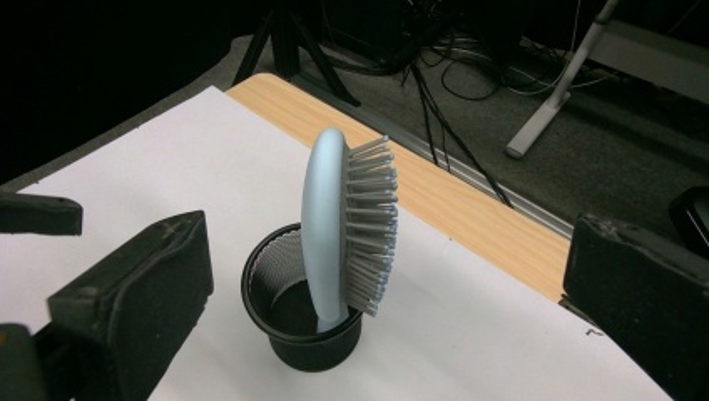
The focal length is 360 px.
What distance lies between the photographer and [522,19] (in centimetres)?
134.7

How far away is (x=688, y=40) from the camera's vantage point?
120.6 centimetres

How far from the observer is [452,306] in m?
0.341

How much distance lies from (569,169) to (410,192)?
115.1 cm

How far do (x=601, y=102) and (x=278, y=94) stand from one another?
159.2 centimetres

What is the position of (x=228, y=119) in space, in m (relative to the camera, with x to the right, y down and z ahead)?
(-0.168, -0.108, 0.487)

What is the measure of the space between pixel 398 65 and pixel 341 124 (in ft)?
4.004

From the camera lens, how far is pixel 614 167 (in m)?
1.351

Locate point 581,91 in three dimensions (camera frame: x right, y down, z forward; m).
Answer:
(1.023, -0.490, 1.624)

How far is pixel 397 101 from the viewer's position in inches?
60.66

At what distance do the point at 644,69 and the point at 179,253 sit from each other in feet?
5.414

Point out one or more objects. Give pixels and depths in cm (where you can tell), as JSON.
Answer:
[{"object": "cup", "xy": [288, 329]}, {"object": "hairbrush", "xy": [326, 226], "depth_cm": 13.9}]

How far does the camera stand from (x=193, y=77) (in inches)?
54.08

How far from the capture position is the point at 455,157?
1.351m

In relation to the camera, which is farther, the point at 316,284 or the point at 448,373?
the point at 448,373

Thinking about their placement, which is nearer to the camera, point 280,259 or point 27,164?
point 280,259

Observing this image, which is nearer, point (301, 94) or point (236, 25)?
point (301, 94)

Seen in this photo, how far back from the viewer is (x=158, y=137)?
18.09 inches
